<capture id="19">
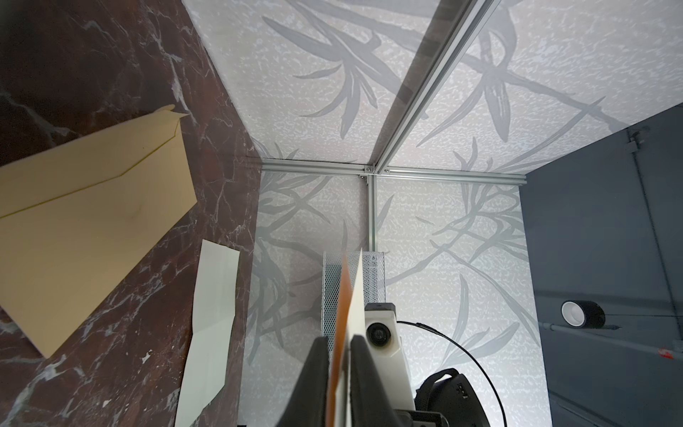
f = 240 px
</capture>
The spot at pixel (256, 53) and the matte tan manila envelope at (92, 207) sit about 0.353 metres from each other.
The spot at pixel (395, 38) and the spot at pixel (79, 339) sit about 0.512 metres from each other.
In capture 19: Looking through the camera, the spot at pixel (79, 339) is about 0.186 metres away.
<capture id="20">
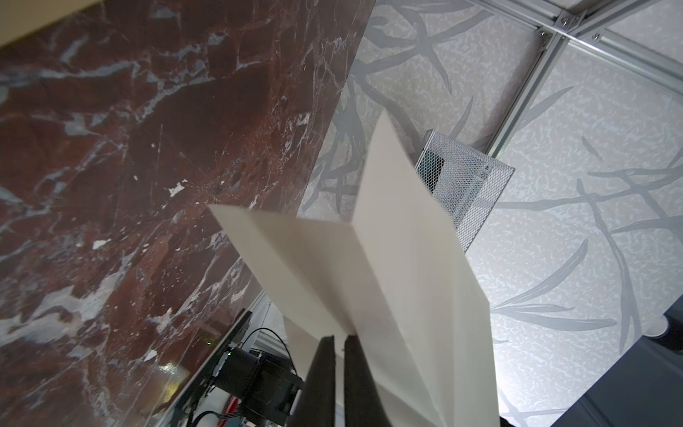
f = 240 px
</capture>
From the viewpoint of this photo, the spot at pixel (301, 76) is 0.280 metres away.
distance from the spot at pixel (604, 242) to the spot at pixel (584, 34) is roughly 0.446 metres
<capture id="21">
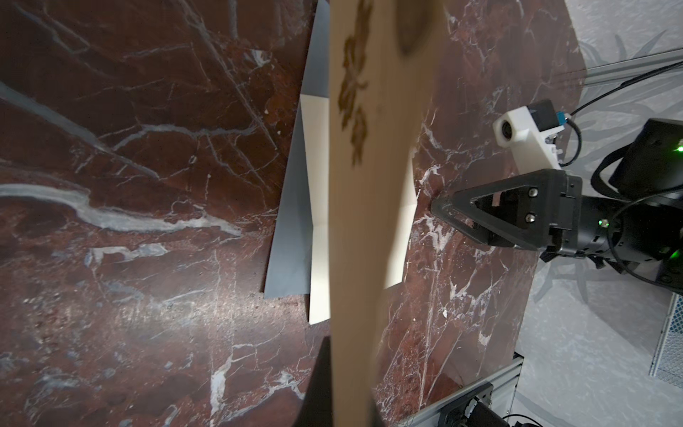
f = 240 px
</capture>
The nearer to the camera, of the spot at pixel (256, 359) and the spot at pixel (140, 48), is the spot at pixel (140, 48).
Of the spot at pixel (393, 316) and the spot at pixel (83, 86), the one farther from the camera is the spot at pixel (393, 316).
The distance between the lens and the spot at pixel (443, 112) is 0.291 metres.
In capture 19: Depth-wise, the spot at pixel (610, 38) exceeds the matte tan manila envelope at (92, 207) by 0.188 metres.
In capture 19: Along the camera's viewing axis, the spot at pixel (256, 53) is 0.425 metres out.
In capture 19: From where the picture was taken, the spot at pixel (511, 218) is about 0.881 metres away.
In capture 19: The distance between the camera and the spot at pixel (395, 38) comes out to 0.396 metres.
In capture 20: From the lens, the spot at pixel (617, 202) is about 0.561 metres away.
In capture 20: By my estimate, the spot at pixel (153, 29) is 0.107 metres from the camera.
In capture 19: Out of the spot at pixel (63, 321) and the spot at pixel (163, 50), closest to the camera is the spot at pixel (63, 321).
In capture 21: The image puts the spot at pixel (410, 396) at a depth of 0.351 metres.
